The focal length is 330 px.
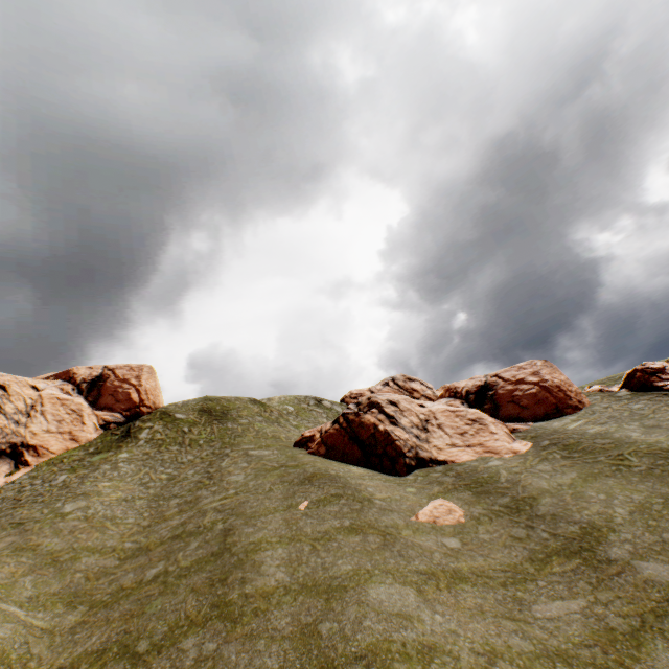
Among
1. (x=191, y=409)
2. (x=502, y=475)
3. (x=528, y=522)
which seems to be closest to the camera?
(x=528, y=522)

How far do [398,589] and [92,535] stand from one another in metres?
17.2

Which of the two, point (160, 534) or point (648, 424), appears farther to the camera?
point (648, 424)

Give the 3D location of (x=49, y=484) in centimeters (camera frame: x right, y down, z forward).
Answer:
(-2273, 1197, 2669)

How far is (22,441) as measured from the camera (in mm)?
32938

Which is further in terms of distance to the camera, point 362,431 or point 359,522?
point 362,431

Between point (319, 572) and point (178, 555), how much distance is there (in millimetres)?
7470

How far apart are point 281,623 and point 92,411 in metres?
39.6

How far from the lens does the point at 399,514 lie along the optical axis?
16844mm

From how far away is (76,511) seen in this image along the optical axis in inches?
821

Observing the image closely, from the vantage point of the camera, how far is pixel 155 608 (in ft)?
40.5

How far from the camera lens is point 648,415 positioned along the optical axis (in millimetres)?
21844

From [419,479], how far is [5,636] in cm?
1975

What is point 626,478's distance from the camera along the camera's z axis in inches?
634

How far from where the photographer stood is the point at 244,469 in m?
25.8

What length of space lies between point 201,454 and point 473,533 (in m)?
24.9

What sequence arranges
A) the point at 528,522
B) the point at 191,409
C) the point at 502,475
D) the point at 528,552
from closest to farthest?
the point at 528,552 < the point at 528,522 < the point at 502,475 < the point at 191,409

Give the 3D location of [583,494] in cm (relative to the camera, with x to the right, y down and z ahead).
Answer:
(1162, 748, 1559)

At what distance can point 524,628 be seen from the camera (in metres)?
9.96

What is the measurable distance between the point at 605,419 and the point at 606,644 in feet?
60.3

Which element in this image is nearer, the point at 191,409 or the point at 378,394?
the point at 378,394

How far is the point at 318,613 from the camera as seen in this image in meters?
10.7

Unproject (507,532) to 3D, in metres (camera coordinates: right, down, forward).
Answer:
(7.52, 8.61, 14.55)
